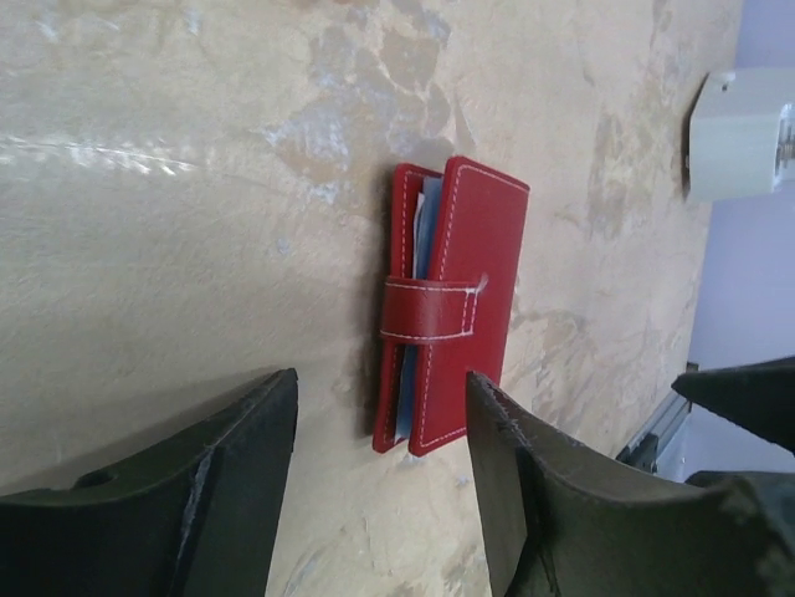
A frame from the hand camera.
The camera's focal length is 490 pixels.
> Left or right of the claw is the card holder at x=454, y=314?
Right.
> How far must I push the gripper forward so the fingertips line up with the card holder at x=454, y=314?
Roughly 0.030 meters.
